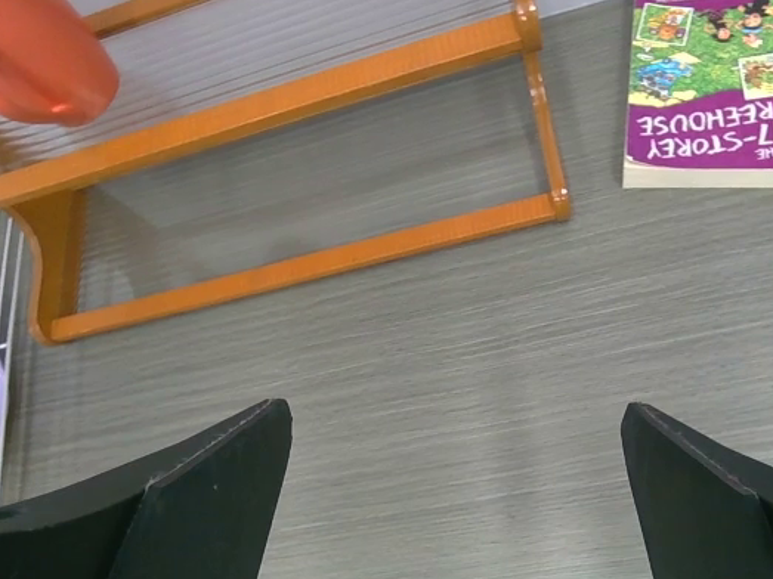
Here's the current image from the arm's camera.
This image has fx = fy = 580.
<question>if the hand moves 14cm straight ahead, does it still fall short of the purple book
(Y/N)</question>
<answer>Y</answer>
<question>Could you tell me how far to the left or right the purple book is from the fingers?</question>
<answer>19.2cm to the right</answer>
